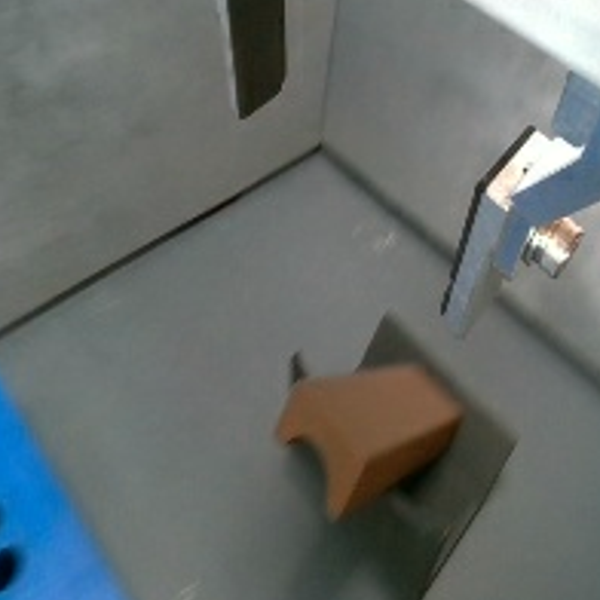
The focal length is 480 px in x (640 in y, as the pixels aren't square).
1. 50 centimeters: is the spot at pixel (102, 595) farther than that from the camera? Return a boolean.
false
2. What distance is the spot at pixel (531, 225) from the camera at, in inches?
3.9 inches
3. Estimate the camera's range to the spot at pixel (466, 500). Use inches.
13.0 inches
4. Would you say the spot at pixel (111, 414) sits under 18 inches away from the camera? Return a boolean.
true
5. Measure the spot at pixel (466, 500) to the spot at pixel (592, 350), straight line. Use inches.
6.5 inches
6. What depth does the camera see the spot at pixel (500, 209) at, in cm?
10.0 centimeters
